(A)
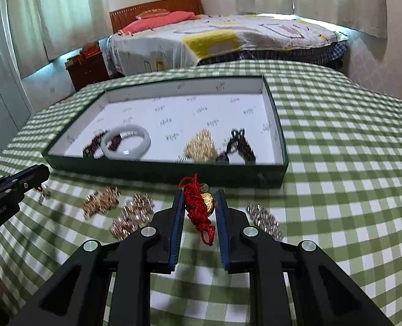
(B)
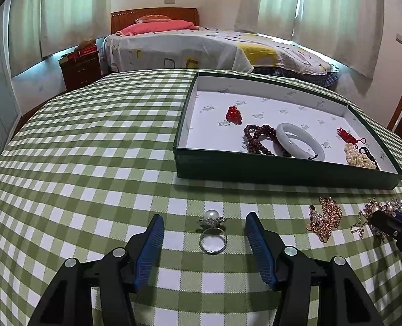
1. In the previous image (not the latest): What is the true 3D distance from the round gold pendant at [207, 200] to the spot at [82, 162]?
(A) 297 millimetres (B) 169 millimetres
(B) 169 millimetres
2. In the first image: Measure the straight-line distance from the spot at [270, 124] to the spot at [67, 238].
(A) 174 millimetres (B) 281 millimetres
(B) 281 millimetres
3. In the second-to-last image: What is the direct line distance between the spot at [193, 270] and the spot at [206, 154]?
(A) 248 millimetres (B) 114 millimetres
(B) 114 millimetres
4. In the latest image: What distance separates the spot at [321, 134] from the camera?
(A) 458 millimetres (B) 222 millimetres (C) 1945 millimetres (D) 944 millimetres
(B) 222 millimetres
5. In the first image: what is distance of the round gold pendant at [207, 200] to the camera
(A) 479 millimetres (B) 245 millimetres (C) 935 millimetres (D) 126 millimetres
(D) 126 millimetres
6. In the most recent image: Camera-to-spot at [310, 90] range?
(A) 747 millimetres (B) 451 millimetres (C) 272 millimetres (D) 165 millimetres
(C) 272 millimetres
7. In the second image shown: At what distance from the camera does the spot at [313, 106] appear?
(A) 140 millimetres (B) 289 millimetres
(B) 289 millimetres
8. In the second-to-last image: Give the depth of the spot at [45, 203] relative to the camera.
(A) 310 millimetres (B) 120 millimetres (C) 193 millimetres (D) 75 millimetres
(C) 193 millimetres
